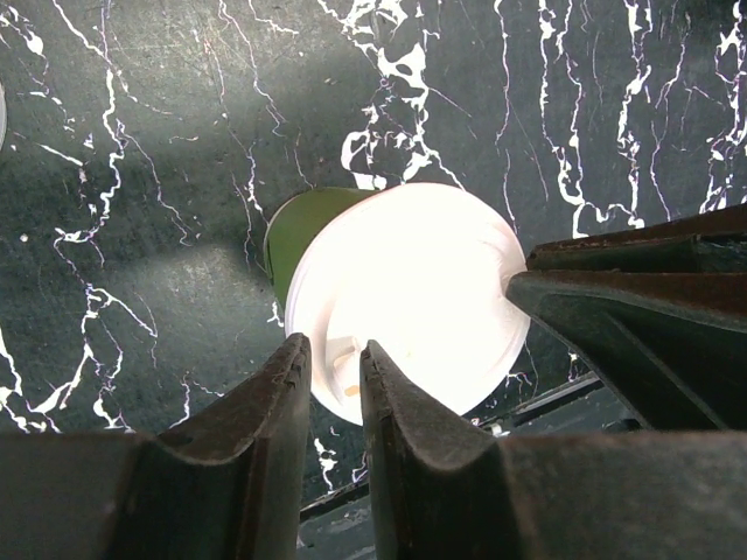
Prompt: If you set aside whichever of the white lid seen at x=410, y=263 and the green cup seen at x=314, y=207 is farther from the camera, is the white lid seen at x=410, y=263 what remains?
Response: yes

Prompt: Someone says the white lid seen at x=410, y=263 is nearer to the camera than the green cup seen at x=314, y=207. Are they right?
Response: yes

